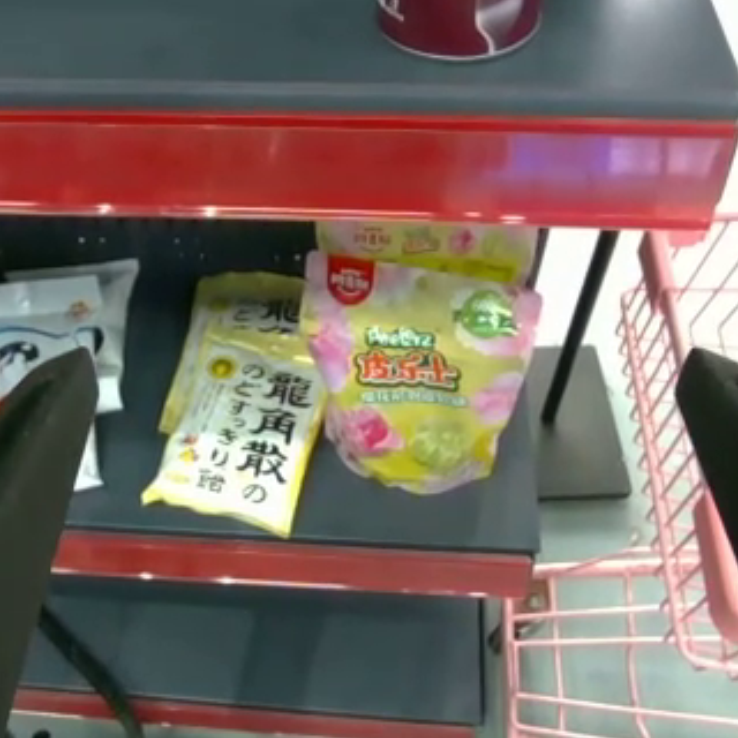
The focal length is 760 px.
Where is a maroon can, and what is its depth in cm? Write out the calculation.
Pixel: (453, 21)
Endpoints: (381, 23), (538, 23)
Span in the image = 538 − 381 = 157 px
True span ≈ 5.9 cm
Distance from the camera = focal length × true span / span in the image = 760 × 5.9 / 157 = 28.6 cm
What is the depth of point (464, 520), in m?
0.63
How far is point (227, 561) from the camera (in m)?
0.65
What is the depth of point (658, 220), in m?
0.29
